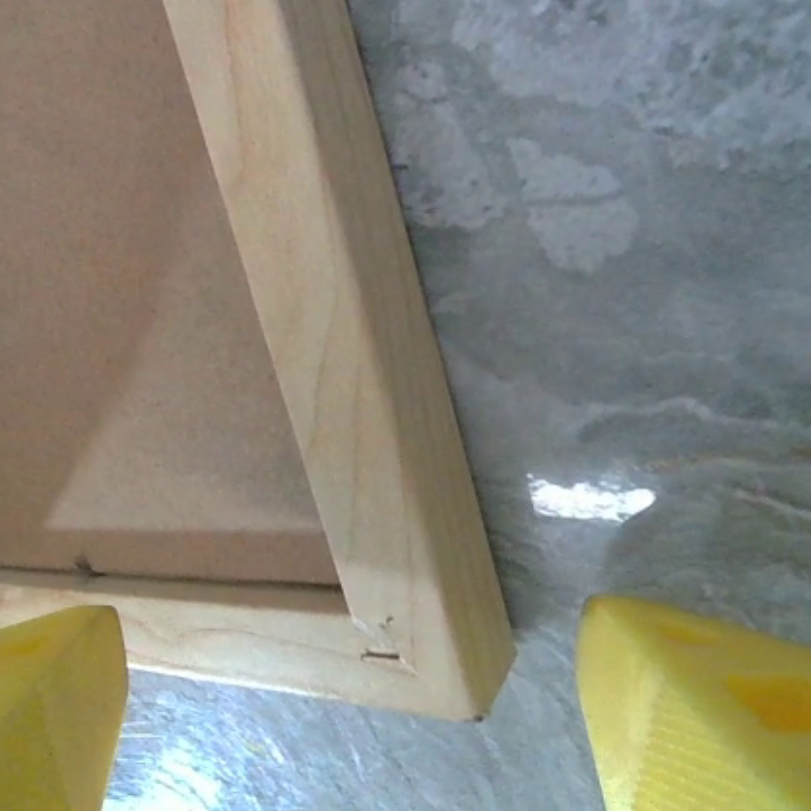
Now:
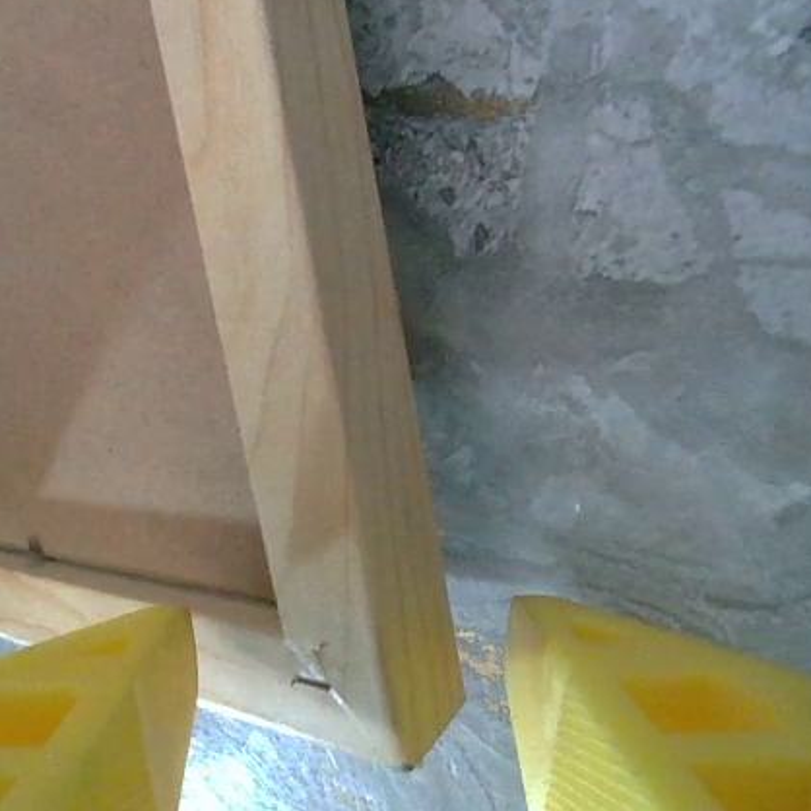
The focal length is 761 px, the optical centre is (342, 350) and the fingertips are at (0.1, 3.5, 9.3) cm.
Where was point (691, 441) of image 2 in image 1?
[504, 371]
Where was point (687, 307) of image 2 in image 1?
[490, 248]
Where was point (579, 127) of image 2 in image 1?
[386, 88]
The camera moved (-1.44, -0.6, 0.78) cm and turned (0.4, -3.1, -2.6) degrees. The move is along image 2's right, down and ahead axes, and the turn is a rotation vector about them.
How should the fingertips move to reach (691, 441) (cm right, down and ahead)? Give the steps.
In image 1: (504, 371)
Lens distortion: small
Corrected for the turn = (504, 371) rotated by (-0.4, 3.1, 2.6) degrees = (546, 385)
Shift in x = 546 - 691 = -145 px
Pixels from centre = 546 - 342 = 204 px
Depth = (focal length * move right - pixels from centre * move ahead) / shift = (761 * (-1.44) - 204 * 0.78) / (-145) = (-1095.84 - 159.12) / (-145) = -1254.96 / (-145) = 8.7 cm
Right of the camera = (x - centre x) * depth / focal length = (691 - 342) * 8.7 / 761 = 4.0 cm
Down from the camera = (y - centre y) * depth / focal length = (441 - 350) * 8.7 / 761 = 1.0 cm
From the fingertips = (right, down, depth) - fingertips = (4.0, 1.0, 8.7) - (0.1, 3.5, 9.3) = (3.9, -2.5, -0.6) cm
Would the fingertips close on that exact spot? no
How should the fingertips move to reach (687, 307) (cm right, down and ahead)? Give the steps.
In image 1: (490, 248)
Lens distortion: small
Corrected for the turn = (490, 248) rotated by (-0.4, 3.1, 2.6) degrees = (537, 260)
Shift in x = 537 - 687 = -150 px
Pixels from centre = 537 - 342 = 195 px
Depth = (focal length * move right - pixels from centre * move ahead) / shift = (761 * (-1.44) - 195 * 0.78) / (-150) = (-1095.84 - 152.1) / (-150) = -1247.94 / (-150) = 8.3 cm
Right of the camera = (x - centre x) * depth / focal length = (687 - 342) * 8.3 / 761 = 3.8 cm
Down from the camera = (y - centre y) * depth / focal length = (307 - 350) * 8.3 / 761 = -0.5 cm
From the fingertips = (right, down, depth) - fingertips = (3.8, -0.5, 8.3) - (0.1, 3.5, 9.3) = (3.7, -4.0, -1.0) cm
Would the fingertips close on that exact spot? no
